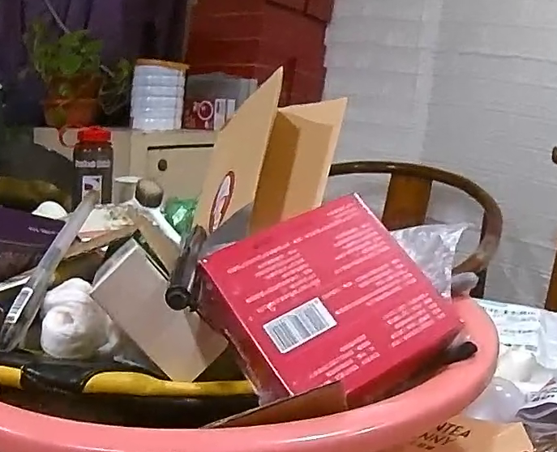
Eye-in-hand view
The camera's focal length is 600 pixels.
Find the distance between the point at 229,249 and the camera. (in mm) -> roughly 274 mm
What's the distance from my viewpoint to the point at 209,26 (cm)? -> roughly 158.2 cm
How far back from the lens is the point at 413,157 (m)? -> roughly 1.635 m
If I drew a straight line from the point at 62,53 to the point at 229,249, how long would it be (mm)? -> roughly 1288 mm
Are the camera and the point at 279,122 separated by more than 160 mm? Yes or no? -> yes
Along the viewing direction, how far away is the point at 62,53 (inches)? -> roughly 54.1 in
